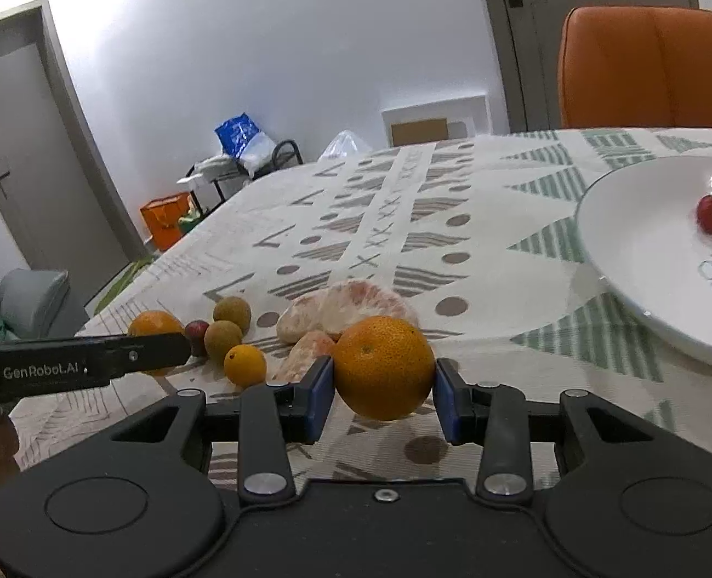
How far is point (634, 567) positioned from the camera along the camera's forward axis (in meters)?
0.033

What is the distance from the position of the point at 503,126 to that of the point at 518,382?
1.605 meters

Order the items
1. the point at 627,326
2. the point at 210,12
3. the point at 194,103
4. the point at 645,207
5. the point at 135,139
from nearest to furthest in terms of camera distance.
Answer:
the point at 627,326, the point at 645,207, the point at 210,12, the point at 194,103, the point at 135,139

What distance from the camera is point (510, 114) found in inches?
57.91

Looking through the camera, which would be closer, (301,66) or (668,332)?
(668,332)

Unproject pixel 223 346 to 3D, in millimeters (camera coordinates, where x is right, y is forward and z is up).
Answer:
(-82, 244, -36)

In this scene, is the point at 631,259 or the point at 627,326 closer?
the point at 627,326

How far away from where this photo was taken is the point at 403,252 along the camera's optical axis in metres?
0.284

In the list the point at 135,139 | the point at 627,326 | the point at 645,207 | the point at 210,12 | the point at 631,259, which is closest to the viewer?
the point at 627,326

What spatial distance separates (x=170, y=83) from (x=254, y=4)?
717 millimetres

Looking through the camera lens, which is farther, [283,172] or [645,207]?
[283,172]

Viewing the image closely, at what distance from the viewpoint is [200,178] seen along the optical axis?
1959mm

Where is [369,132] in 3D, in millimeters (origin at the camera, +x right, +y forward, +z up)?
(55, 1749, 701)

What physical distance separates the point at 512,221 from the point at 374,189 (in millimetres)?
171

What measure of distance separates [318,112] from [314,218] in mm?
1576

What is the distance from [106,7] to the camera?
1.696 m

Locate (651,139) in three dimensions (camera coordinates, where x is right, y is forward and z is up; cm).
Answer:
(31.4, 33.1, 15.7)

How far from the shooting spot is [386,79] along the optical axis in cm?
157.0

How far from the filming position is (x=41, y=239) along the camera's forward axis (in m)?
1.991

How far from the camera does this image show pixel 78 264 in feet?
7.412

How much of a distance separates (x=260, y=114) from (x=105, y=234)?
4.865 ft

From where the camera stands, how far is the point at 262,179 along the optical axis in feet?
1.904

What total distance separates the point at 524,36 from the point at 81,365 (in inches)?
65.82
